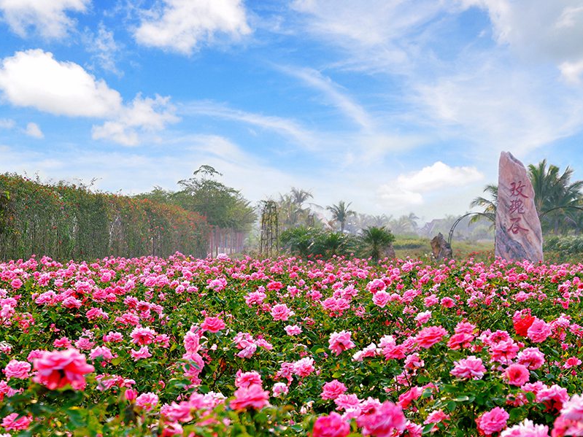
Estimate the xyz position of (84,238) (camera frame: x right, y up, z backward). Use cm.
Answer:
(-561, -55, -1289)

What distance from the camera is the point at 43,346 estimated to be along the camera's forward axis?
2974mm

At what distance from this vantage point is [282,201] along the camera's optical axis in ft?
176

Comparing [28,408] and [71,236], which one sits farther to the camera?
[71,236]

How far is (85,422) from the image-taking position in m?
1.40

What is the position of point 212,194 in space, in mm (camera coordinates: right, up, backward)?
(-5471, 1666, -33255)

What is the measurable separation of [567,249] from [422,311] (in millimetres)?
20264

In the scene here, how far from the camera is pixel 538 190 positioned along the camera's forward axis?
2974 cm

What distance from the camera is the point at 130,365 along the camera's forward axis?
2533mm

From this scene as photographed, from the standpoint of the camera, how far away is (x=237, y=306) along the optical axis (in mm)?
3702

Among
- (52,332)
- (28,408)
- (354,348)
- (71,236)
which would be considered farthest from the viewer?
(71,236)

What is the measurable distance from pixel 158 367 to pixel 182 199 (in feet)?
103

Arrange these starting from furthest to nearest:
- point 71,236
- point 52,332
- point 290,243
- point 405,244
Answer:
point 405,244, point 290,243, point 71,236, point 52,332

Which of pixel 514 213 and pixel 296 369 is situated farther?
pixel 514 213

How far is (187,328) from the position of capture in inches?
120

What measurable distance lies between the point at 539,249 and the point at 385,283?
11.3 metres

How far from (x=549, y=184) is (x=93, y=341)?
3213cm

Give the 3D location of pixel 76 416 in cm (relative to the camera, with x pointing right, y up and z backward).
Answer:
(-59, -54, -129)

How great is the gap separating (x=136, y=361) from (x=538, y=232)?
46.2 ft

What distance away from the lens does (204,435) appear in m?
1.21

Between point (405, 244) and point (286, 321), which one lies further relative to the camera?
point (405, 244)

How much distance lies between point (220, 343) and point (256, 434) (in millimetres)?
1108

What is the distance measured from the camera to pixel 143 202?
16.6 meters
